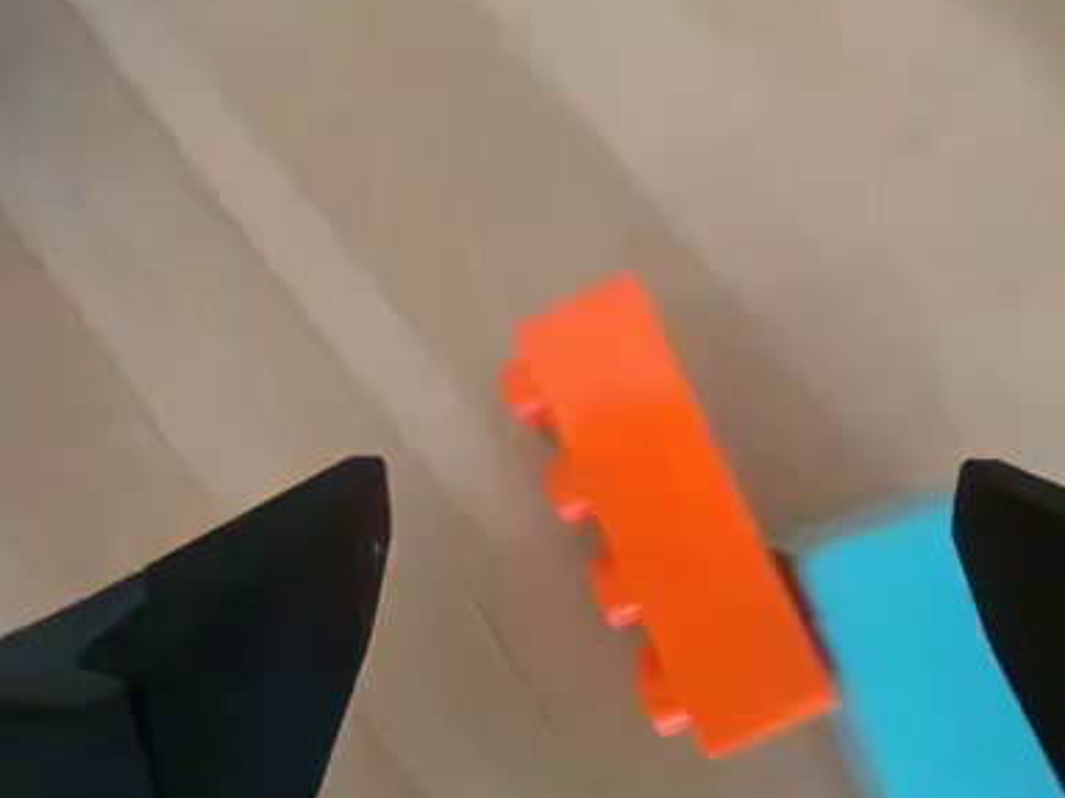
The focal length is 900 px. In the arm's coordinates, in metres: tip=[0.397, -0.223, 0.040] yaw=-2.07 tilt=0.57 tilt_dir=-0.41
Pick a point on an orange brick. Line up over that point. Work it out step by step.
Orange brick: pixel (657, 551)
Where the gripper would land: (655, 520)
Error right in the picture ~ 0.000 m
Error up in the picture ~ -0.004 m
Picture right, in the arm's axes = (cos(yaw), sin(yaw)) = (cos(-2.07), sin(-2.07)) = (-0.479, -0.878)
Picture up, in the arm's axes = (-sin(yaw), cos(yaw)) = (0.878, -0.479)
Move = error right * picture right + error up * picture up = 0.000 * (-0.479, -0.878) + (-0.004) * (0.878, -0.479) = (-0.004, 0.002) m
New position = tip + move = (0.397, -0.223) + (-0.004, 0.002) = (0.393, -0.221) m
Distance to move = sqrt((-0.004)**2 + 0.002**2) = 0.004 m
Already lined up (within 0.02 m)? 0.004 < 0.02, so yes
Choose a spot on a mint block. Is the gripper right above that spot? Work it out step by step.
Mint block: pixel (927, 677)
Where the gripper would land: (655, 520)
Error right in the picture ~ 0.035 m
Error up in the picture ~ -0.021 m
Picture right, in the arm's axes = (cos(yaw), sin(yaw)) = (cos(-2.07), sin(-2.07)) = (-0.479, -0.878)
Picture up, in the arm's axes = (-sin(yaw), cos(yaw)) = (0.878, -0.479)
Move = error right * picture right + error up * picture up = 0.035 * (-0.479, -0.878) + (-0.021) * (0.878, -0.479) = (-0.035, -0.021) m
New position = tip + move = (0.397, -0.223) + (-0.035, -0.021) = (0.362, -0.244) m
Distance to move = sqrt((-0.035)**2 + (-0.021)**2) = 0.041 m
Lined up (within 0.02 m)? 0.041 >= 0.02, so no
